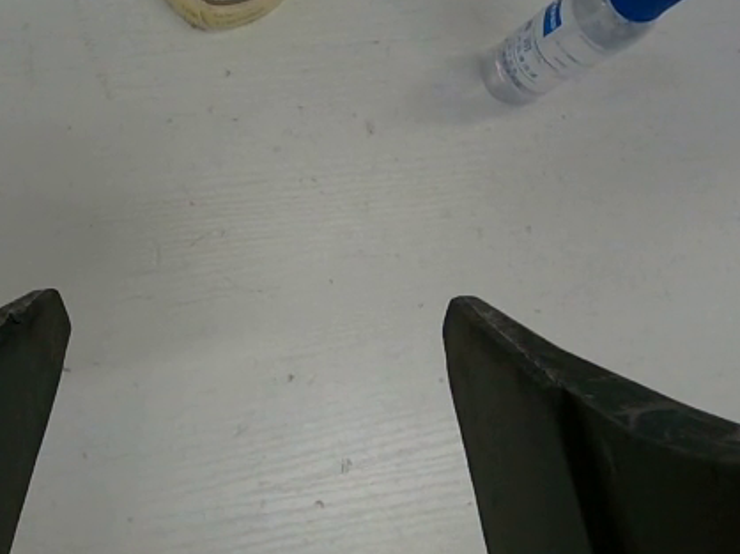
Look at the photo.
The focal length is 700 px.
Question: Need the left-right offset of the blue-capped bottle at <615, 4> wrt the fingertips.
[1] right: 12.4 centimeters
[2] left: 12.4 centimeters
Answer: 1

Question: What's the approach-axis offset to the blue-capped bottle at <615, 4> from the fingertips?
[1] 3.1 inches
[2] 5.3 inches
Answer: 2

